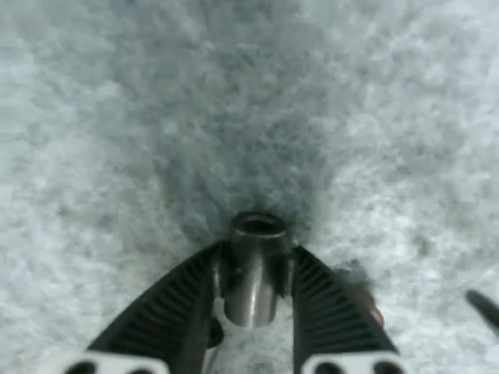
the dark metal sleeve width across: 0.7 inches
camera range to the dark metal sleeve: 4.2 inches
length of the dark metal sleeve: 1.4 inches
